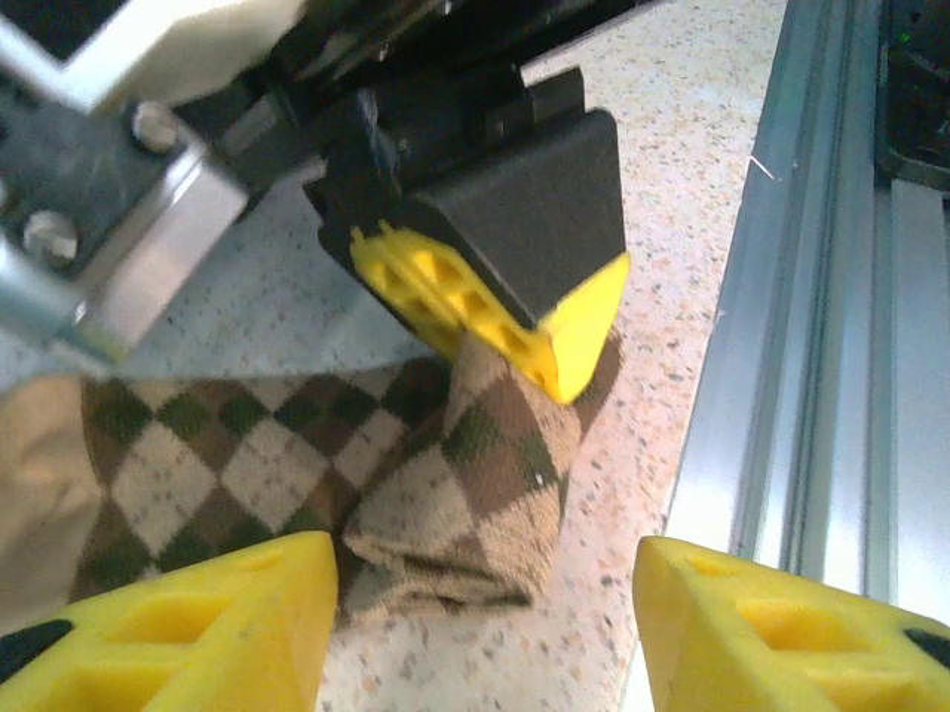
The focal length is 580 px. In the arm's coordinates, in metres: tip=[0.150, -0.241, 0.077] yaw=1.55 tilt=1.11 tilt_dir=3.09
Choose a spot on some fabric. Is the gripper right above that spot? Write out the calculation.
Fabric: at (434, 467)
Going straight down, the gripper lands at: (467, 645)
Error right in the picture ≈ -0.010 m
Error up in the picture ≈ 0.027 m
Picture right, in the arm's axes = (cos(yaw), sin(yaw)) = (cos(1.55), sin(1.55)) = (0.021, 1.000)
Picture up, in the arm's axes = (-sin(yaw), cos(yaw)) = (-1.000, 0.021)
Move = error right * picture right + error up * picture up = -0.010 * (0.021, 1.000) + 0.027 * (-1.000, 0.021) = (-0.027, -0.009) m
New position = tip + move = (0.150, -0.241) + (-0.027, -0.009) = (0.123, -0.250) m
Distance to move = sqrt((-0.027)^2 + (-0.009)^2) = 0.028 m
Lined up (within 0.02 m)? 0.028 >= 0.02, so no
